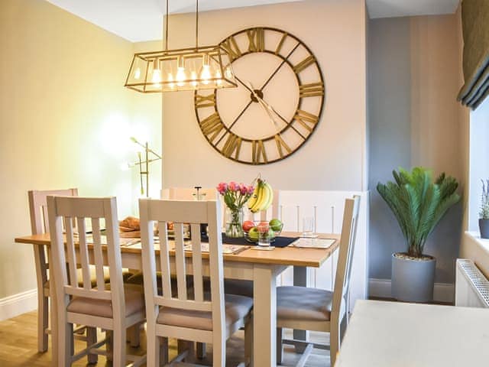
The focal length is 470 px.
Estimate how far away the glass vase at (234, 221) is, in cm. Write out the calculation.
Endpoints: (235, 209), (236, 237)
Actual size ≈ 17.1 cm
Apparent size = √((236 − 235)² + (237 − 209)²) = 28 px
Distance = focal length × actual size ÷ apparent size = 470 × 17.1 ÷ 28 = 287.0 cm
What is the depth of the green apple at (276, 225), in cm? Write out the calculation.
Endpoints: (269, 224), (283, 224)
Actual size ≈ 8.2 cm
Apparent size = 283 − 269 = 14 px
Distance = focal length × actual size ÷ apparent size = 470 × 8.2 ÷ 14 = 275.3 cm
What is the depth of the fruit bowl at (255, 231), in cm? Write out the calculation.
Endpoints: (243, 229), (282, 226)
Actual size ≈ 22.8 cm
Apparent size = √((282 − 243)² + (229 − 226)²) = 39 px
Distance = focal length × actual size ÷ apparent size = 470 × 22.8 ÷ 39 = 274.8 cm
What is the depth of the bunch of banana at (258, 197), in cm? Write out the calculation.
Endpoints: (265, 180), (252, 213)
Actual size ≈ 20.7 cm
Apparent size = √((265 − 252)² + (213 − 180)²) = 35 px
Distance = focal length × actual size ÷ apparent size = 470 × 20.7 ÷ 35 = 278.0 cm
